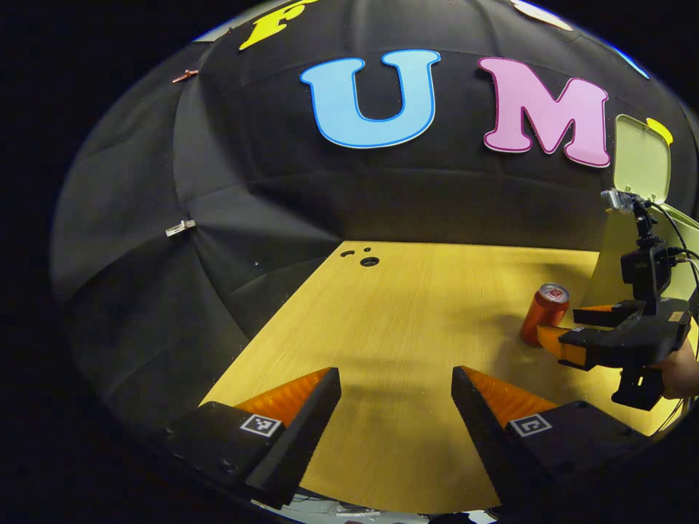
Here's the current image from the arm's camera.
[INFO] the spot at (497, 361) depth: 27.9 centimetres
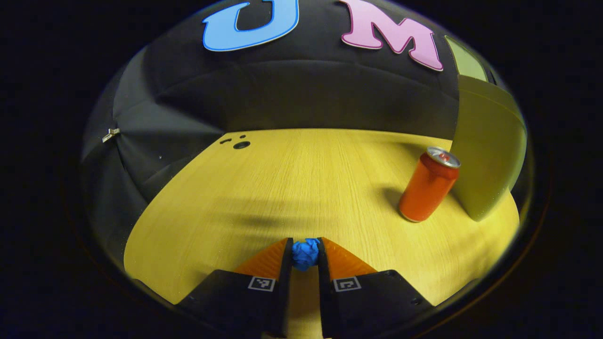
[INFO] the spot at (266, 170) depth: 30.3 centimetres
